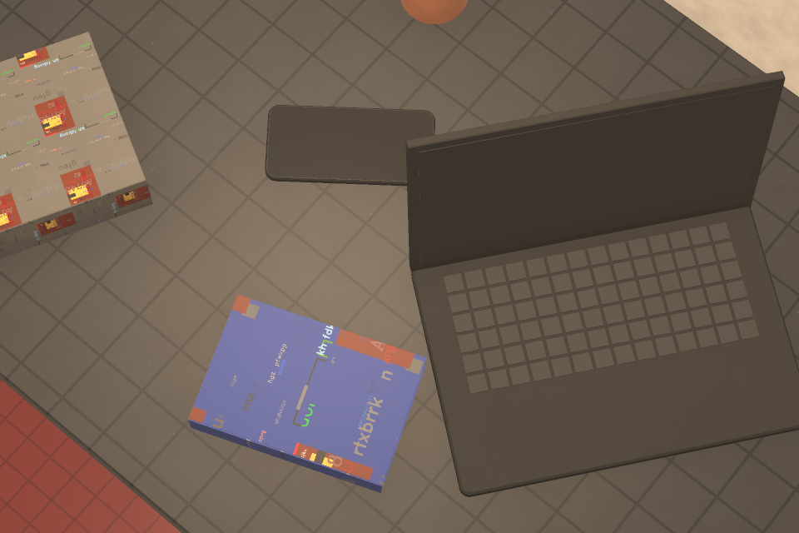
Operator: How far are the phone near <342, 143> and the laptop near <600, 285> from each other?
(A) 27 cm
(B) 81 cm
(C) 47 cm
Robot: A
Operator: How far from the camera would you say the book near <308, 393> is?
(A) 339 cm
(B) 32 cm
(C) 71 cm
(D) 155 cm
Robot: D
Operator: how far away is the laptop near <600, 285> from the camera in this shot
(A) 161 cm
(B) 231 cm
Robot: A
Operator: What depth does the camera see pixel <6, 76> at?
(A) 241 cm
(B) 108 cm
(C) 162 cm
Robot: C
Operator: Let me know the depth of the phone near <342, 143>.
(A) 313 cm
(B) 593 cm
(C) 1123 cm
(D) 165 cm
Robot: D
